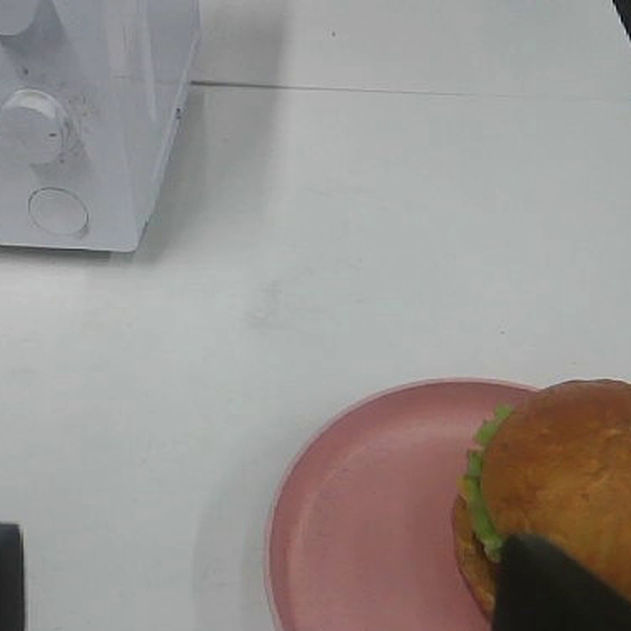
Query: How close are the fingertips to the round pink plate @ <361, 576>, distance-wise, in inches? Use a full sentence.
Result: The gap from the gripper tips to the round pink plate @ <361, 576> is around 10.7 in.
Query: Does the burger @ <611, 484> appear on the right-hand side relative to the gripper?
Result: Yes
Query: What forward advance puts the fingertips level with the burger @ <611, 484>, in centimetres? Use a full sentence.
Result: The axial distance from the jaws to the burger @ <611, 484> is 14.8 cm.
